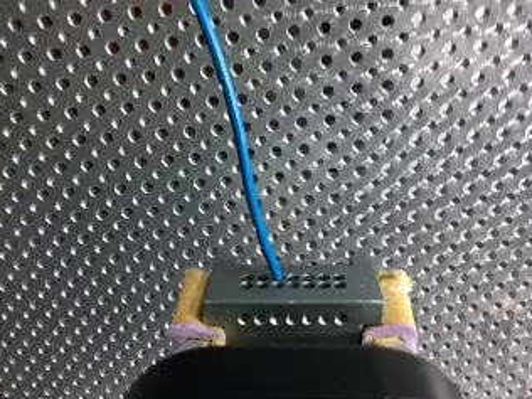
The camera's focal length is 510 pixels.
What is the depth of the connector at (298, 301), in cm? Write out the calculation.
Real span ≈ 4.1 cm
Edge pixels: (199, 301), (383, 301)
Apparent span = 383 - 199 = 184 px
Depth = focal length × real span / apparent span = 510 × 4.1 / 184 = 11.4 cm
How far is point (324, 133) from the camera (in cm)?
36.1
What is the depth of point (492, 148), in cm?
36.3
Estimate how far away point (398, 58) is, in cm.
33.6
